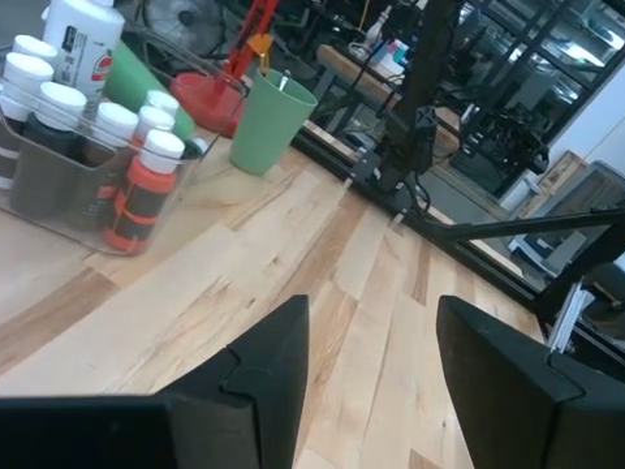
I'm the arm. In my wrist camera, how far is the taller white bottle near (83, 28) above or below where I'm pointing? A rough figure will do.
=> Up 10 cm.
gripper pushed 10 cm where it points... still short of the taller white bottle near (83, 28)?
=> Yes.
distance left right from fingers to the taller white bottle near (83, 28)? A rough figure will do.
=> Left 21 cm.
